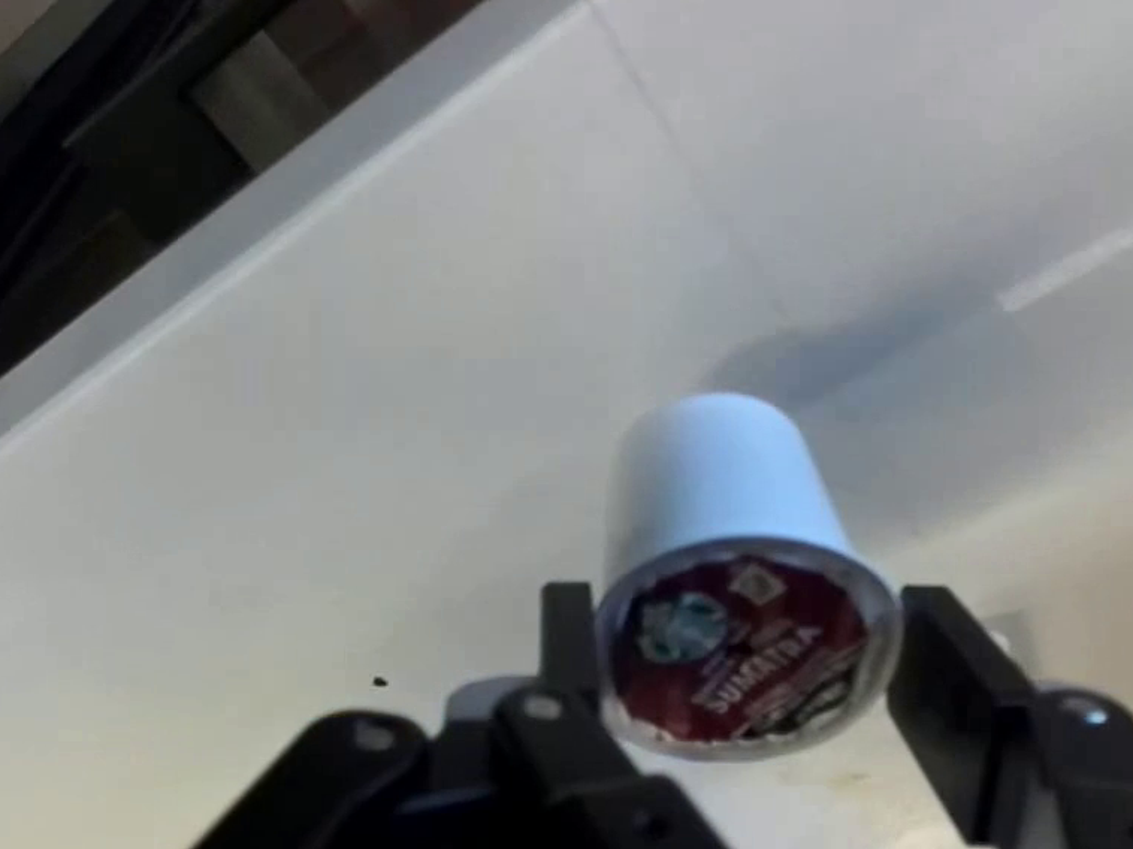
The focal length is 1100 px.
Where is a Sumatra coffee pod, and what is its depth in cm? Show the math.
Position in the image: (746, 615)
Endpoints: (607, 576), (879, 576)
Size in pixels = 879 − 607 = 272 px
Real size ≈ 3.9 cm
Distance from the camera = focal length × real size ÷ size in pixels = 1100 × 3.9 ÷ 272 = 15.8 cm
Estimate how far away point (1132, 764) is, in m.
0.113
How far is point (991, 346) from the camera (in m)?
0.217
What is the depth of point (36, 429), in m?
0.216
